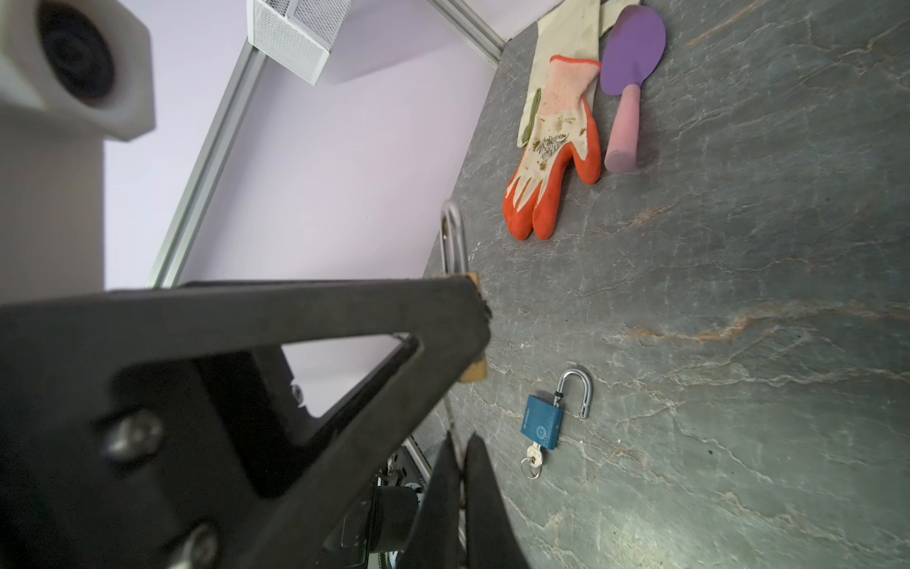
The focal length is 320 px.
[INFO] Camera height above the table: 26.5 centimeters.
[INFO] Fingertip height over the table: 20.2 centimeters.
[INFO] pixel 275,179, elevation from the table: 29.4 centimeters.
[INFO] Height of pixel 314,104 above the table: 27.9 centimeters.
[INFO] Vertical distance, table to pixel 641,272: 0.0 centimeters.
